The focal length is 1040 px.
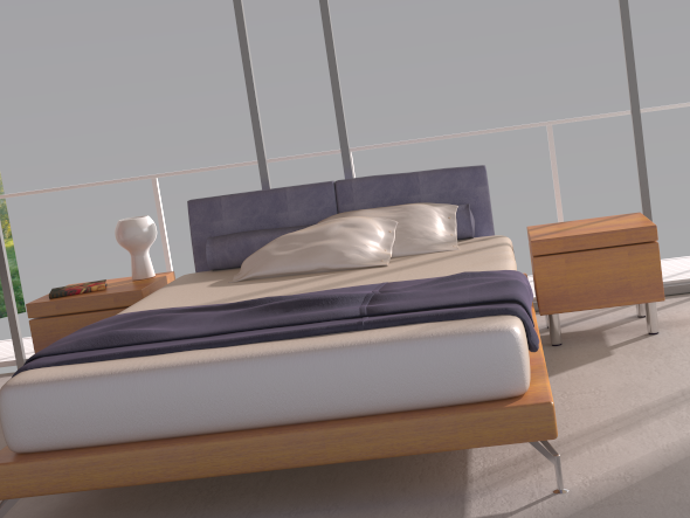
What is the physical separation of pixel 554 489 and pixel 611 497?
205 mm

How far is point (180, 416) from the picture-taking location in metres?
3.56

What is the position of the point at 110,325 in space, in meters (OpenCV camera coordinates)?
(-0.94, 0.27, 4.28)

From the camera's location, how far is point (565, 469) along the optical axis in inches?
141

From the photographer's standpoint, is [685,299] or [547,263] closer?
[547,263]

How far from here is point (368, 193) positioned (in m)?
5.70

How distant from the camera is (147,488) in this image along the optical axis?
4097mm

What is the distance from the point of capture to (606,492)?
3320mm

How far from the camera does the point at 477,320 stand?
3512 millimetres

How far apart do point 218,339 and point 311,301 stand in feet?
1.38

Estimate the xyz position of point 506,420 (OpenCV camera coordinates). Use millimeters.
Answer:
(528, 526, 3367)

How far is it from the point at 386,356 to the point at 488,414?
384mm

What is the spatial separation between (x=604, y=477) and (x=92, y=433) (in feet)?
5.69

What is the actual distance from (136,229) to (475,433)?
2.91 m

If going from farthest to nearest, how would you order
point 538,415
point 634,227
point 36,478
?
point 634,227, point 36,478, point 538,415

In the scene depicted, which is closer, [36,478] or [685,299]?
[36,478]

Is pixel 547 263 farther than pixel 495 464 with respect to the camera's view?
Yes

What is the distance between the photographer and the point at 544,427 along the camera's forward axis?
3355mm

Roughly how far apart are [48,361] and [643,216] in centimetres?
311

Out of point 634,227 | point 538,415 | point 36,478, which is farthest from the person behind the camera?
point 634,227

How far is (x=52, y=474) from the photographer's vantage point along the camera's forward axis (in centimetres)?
361

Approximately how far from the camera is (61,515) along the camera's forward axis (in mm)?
3956

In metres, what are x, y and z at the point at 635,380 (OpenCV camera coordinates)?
(1.27, 0.53, 4.46)
